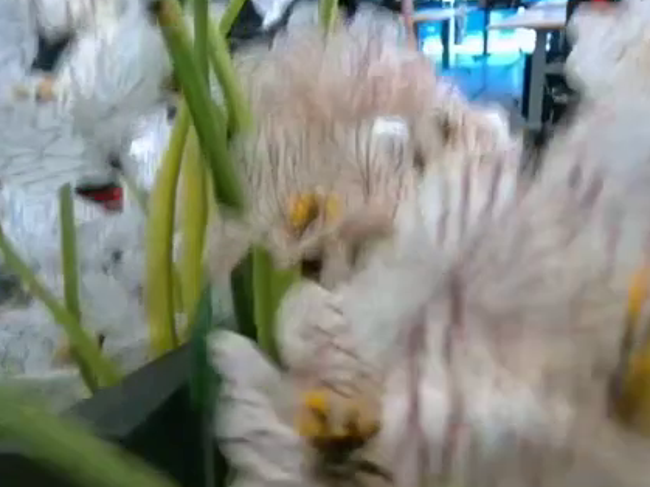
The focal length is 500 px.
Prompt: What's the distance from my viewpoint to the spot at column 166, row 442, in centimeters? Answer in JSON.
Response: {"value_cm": 6.8}

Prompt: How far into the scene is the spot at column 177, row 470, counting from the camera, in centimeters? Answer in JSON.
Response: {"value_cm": 7.1}

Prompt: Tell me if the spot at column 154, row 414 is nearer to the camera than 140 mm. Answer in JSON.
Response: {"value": true}

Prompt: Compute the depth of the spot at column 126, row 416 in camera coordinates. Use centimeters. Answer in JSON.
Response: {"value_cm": 6.5}

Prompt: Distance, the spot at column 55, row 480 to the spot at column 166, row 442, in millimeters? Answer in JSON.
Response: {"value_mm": 21}

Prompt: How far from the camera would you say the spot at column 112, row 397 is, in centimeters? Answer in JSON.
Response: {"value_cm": 7.0}

